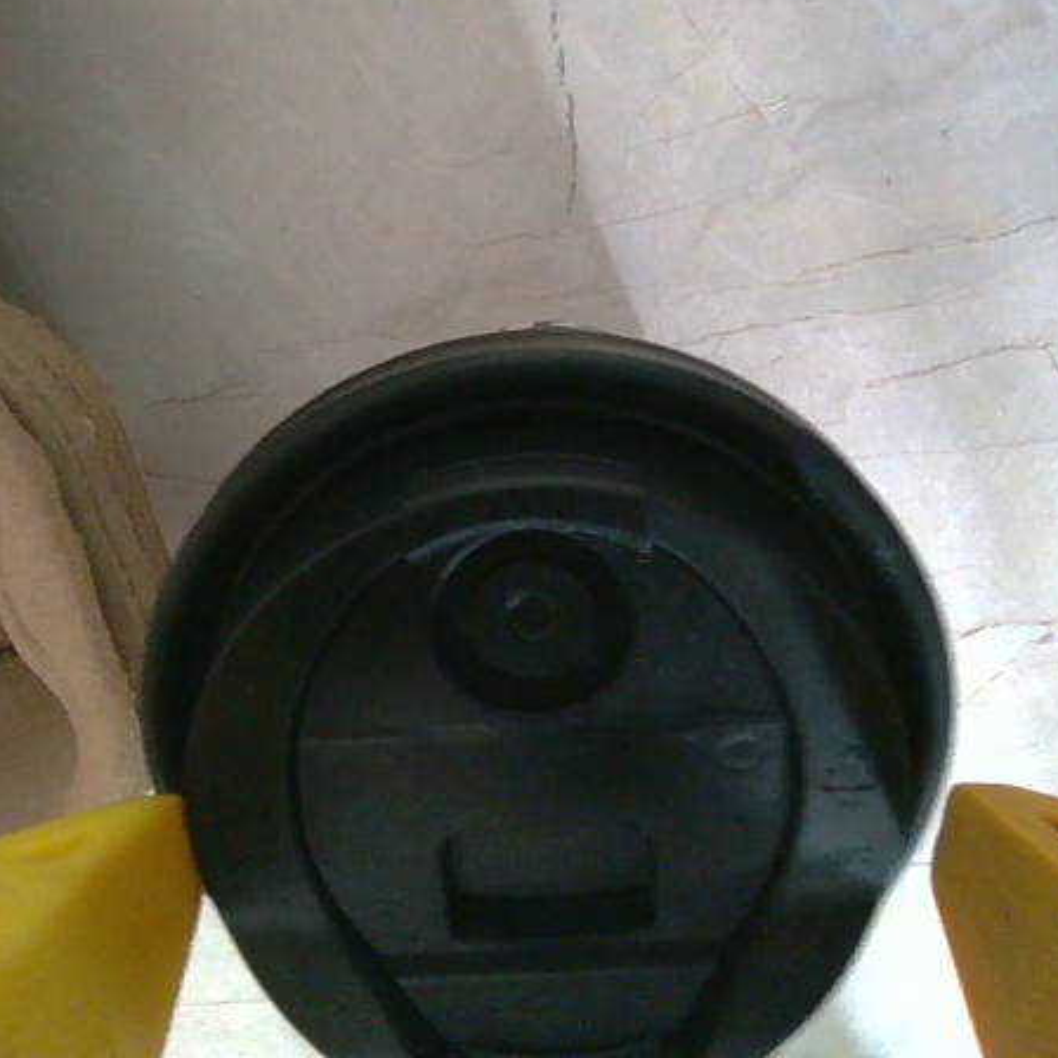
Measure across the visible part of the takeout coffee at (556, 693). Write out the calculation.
Physical size ~ 8.4 cm
Edge pixels: (147, 693), (948, 693)
Size in pixels = 948 - 147 = 801 px
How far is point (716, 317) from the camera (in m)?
0.195
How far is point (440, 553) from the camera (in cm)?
8.3
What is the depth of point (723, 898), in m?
0.092
